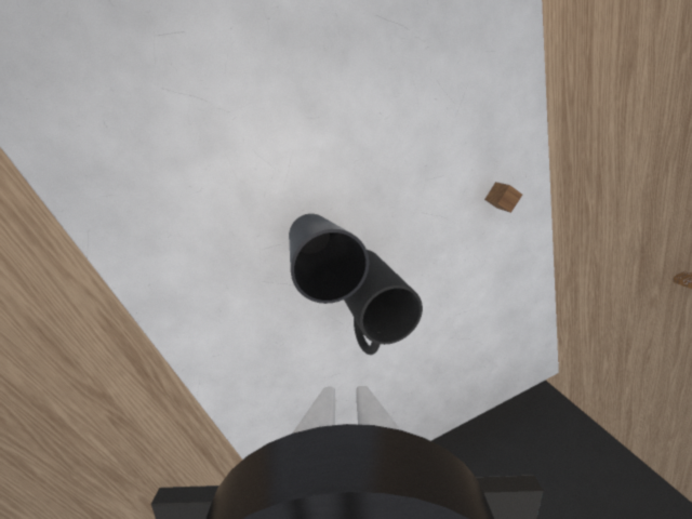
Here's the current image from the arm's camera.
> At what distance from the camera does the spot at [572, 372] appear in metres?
~1.660 m.
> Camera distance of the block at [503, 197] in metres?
~0.404 m.
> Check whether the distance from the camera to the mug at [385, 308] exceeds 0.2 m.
Yes.
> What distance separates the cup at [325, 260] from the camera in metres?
~0.366 m.
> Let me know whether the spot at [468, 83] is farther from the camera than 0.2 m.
Yes.
